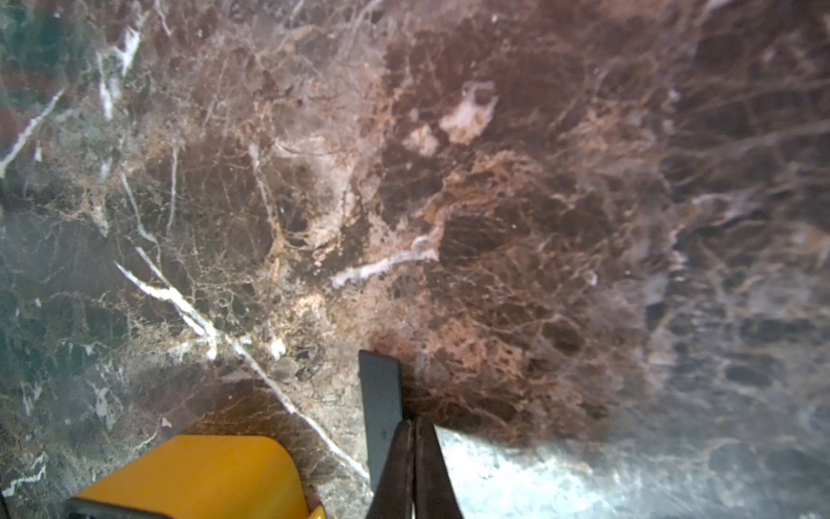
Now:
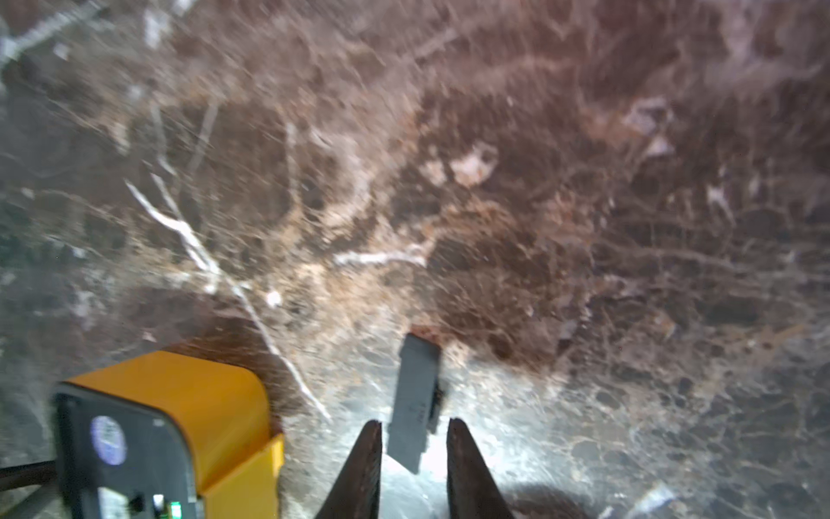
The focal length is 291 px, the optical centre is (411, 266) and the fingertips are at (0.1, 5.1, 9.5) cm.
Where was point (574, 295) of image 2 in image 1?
[652, 239]
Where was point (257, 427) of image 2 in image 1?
[289, 506]
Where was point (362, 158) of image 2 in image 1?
[334, 154]
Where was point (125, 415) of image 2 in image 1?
out of view
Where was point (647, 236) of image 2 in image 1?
[744, 122]
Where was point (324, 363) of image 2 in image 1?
[348, 410]
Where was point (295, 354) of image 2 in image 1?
[313, 407]
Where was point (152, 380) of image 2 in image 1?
[161, 478]
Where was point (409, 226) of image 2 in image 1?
[408, 216]
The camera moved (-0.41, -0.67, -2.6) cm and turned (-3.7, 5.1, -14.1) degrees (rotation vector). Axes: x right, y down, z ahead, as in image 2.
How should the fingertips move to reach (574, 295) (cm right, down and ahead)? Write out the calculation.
Same point in image 1: (652, 239)
Lens distortion: small
Without the rotation = (652, 239) rotated by (3.7, -5.1, 14.1) degrees = (613, 275)
Shift in x = 613 - 574 = 39 px
Pixels from centre = 613 - 411 = 202 px
Depth = (focal length * move right - pixels from centre * move ahead) / shift = (291 * (-0.41) - 202 * (-2.6)) / 39 = (-119.31 - (-525.2)) / 39 = 405.89 / 39 = 10.4 cm
Right of the camera = (x - centre x) * depth / focal length = (574 - 411) * 10.4 / 291 = 5.8 cm
Down from the camera = (y - centre y) * depth / focal length = (295 - 266) * 10.4 / 291 = 1.0 cm
From the fingertips = (right, down, depth) - fingertips = (5.8, 1.0, 10.4) - (0.1, 5.1, 9.5) = (5.7, -4.1, 0.9) cm
Between the fingers? no
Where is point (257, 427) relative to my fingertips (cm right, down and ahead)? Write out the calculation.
Same point in image 1: (289, 506)
Lens distortion: small
Without the rotation = (289, 506) rotated by (3.7, -5.1, 14.1) degrees = (210, 448)
Shift in x = 210 - 257 = -47 px
Pixels from centre = 210 - 411 = -201 px
Depth = (focal length * move right - pixels from centre * move ahead) / shift = (291 * (-0.41) - (-201) * (-2.6)) / (-47) = (-119.31 - 522.6) / (-47) = -641.91 / (-47) = 13.7 cm
Right of the camera: about -7.3 cm
Down from the camera: about 7.1 cm
From the fingertips = (right, down, depth) - fingertips = (-7.3, 7.1, 13.7) - (0.1, 5.1, 9.5) = (-7.4, 2.0, 4.2) cm
Between the fingers? no
